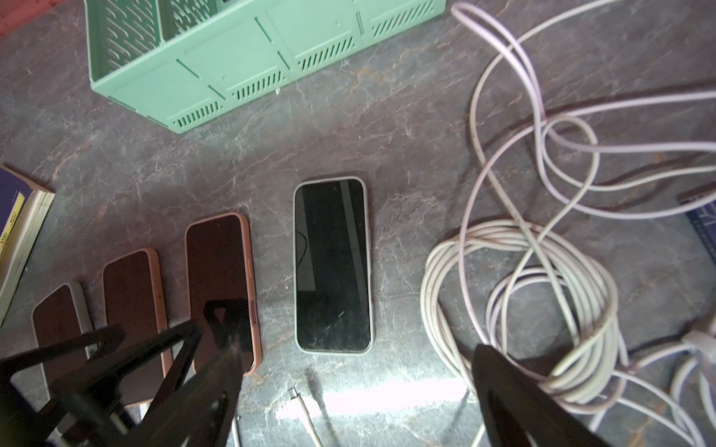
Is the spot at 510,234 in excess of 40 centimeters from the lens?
no
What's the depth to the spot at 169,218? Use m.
About 0.301 meters from the camera.
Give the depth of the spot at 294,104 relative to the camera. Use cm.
About 27.9 centimeters.
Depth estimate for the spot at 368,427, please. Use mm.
217 millimeters, roughly.
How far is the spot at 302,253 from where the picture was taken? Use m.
It's 0.247 meters away.
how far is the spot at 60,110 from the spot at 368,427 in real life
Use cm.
That's roughly 57.5 centimeters.
